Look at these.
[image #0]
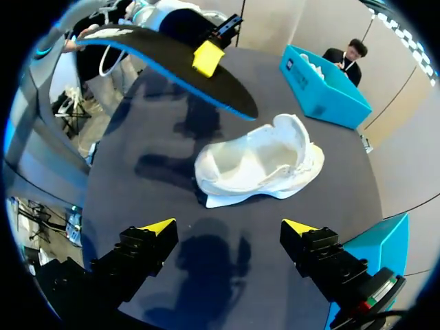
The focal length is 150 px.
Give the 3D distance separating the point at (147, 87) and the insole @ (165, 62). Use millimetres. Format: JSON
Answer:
{"value_mm": 457}
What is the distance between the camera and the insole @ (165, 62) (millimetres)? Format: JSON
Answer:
{"value_mm": 81}
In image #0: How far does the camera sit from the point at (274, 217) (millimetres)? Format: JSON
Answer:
{"value_mm": 273}
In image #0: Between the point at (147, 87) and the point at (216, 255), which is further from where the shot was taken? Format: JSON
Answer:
{"value": "point at (147, 87)"}
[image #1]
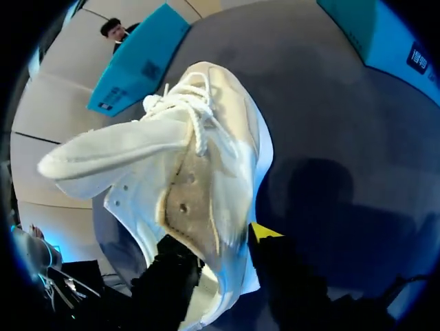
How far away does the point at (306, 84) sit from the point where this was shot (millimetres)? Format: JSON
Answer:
{"value_mm": 137}
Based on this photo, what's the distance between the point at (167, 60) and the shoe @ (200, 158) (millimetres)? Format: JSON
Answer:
{"value_mm": 363}
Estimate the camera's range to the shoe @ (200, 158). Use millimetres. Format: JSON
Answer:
{"value_mm": 81}
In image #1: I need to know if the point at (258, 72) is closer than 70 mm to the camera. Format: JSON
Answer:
{"value": false}
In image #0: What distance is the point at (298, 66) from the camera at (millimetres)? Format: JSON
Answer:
{"value_mm": 394}
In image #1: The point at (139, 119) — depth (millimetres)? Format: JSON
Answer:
{"value_mm": 291}
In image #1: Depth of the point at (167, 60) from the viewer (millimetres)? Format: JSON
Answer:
{"value_mm": 270}
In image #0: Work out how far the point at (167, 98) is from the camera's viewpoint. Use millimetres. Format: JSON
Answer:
{"value_mm": 380}
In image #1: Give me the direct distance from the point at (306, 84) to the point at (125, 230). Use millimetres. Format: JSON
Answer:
{"value_mm": 466}
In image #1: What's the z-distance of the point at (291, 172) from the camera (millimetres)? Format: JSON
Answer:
{"value_mm": 139}
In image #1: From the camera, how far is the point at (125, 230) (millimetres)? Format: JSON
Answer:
{"value_mm": 277}
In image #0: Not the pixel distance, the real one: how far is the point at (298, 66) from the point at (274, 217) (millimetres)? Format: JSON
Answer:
{"value_mm": 524}
